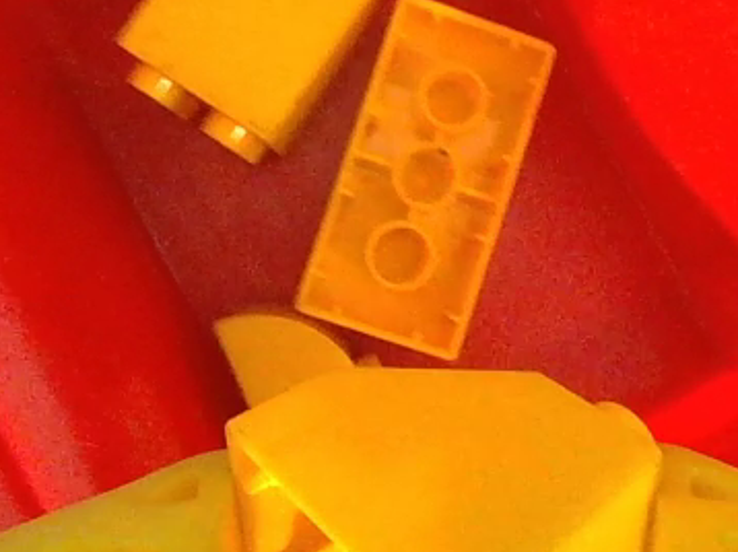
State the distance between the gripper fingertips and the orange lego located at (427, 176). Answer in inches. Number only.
2.8
